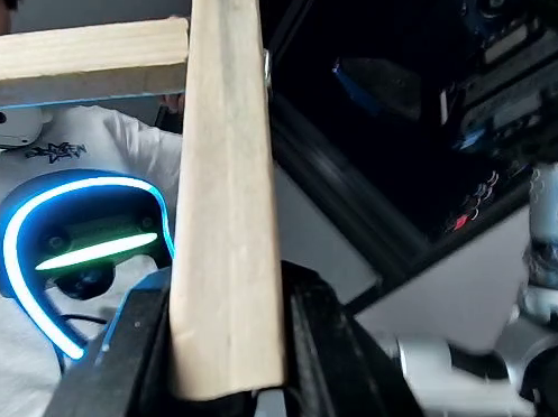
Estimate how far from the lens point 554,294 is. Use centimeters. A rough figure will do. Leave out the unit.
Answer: 27
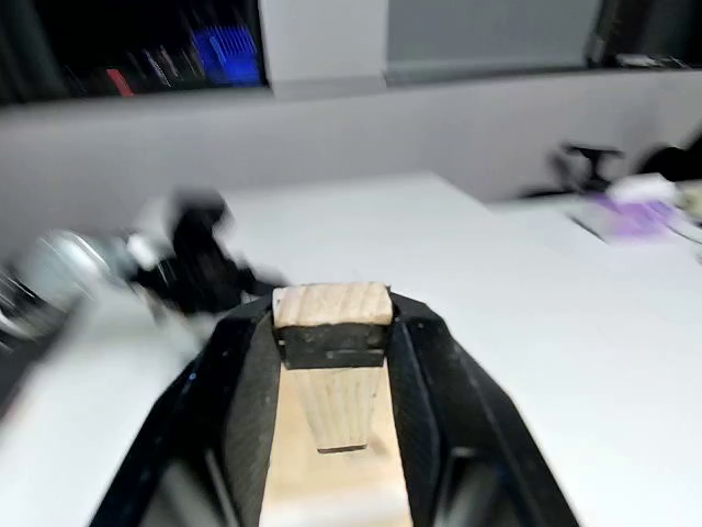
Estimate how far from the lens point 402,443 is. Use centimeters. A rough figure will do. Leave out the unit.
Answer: 8
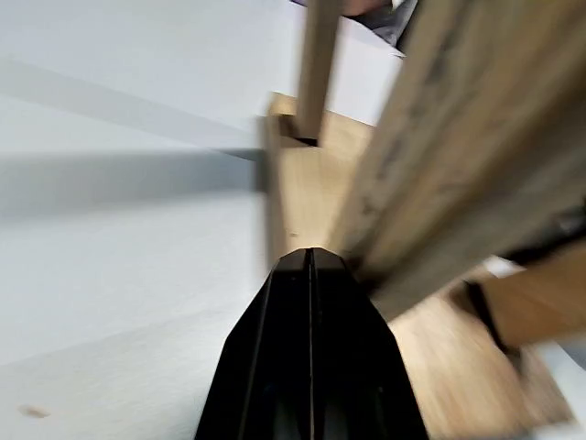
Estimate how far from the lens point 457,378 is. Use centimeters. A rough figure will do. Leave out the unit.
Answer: 13
